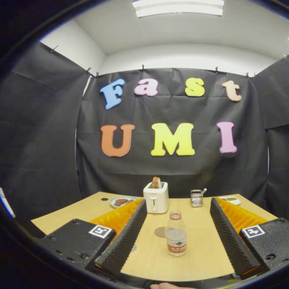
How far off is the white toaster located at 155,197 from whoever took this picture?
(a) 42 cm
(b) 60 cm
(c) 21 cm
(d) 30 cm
b
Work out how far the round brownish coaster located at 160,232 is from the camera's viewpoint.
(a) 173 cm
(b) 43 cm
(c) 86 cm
b
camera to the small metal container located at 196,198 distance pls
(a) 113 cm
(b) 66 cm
b
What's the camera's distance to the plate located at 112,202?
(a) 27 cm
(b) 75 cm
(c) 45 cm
b
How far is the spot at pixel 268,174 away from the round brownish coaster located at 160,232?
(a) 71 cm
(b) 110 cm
b
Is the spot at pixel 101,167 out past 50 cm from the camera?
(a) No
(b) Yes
b
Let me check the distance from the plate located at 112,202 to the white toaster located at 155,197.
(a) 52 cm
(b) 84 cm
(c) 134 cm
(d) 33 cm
d
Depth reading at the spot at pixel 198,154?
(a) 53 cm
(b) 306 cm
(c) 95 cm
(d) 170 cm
c
